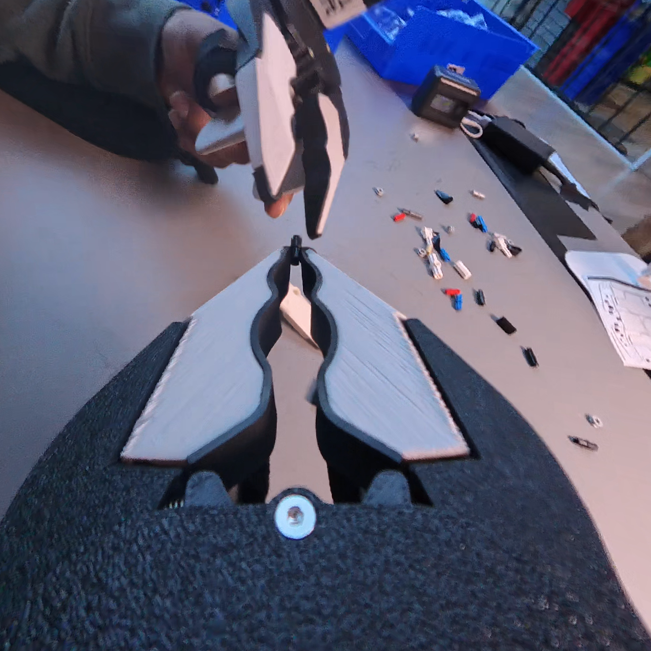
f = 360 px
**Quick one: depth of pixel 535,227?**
around 44.9 centimeters

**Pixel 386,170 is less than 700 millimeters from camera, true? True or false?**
true

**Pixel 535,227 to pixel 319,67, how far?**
around 36.5 centimeters

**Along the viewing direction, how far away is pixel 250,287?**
around 10.7 centimeters

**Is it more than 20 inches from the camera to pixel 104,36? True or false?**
false

